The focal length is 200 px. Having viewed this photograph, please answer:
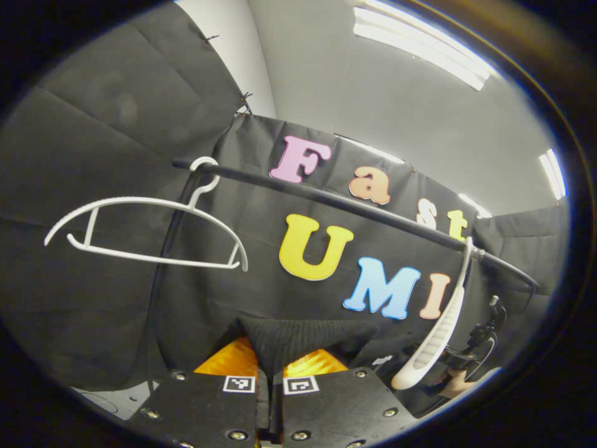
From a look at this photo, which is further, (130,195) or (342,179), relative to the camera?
(342,179)

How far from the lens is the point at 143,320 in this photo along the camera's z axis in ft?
2.111

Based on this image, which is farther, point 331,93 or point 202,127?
point 331,93

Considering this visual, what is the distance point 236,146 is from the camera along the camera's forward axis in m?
1.073

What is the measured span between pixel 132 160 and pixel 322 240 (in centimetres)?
96.0

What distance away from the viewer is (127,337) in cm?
53.2

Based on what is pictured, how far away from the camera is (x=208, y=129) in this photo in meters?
0.913

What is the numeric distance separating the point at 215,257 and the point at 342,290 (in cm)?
62.7

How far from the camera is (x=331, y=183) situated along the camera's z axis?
1.095 m

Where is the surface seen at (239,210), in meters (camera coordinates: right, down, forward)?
(-0.301, -0.079, 0.975)

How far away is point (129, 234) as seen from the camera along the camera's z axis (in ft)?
1.950

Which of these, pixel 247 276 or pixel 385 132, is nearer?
pixel 247 276

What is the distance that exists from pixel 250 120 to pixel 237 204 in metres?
0.697

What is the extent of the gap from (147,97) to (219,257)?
886 mm

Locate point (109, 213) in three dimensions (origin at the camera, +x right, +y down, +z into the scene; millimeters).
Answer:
(-681, -51, 478)

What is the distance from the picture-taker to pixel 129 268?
602 mm

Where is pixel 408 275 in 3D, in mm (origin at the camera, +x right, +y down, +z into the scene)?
(600, 305, 913)

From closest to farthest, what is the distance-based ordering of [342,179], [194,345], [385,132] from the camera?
[194,345] → [342,179] → [385,132]

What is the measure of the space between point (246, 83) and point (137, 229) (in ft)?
5.657

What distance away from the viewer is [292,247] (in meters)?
0.955

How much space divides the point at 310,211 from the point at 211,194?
0.519 meters

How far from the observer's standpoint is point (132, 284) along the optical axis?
2.042ft

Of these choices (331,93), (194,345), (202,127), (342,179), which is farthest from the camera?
(331,93)
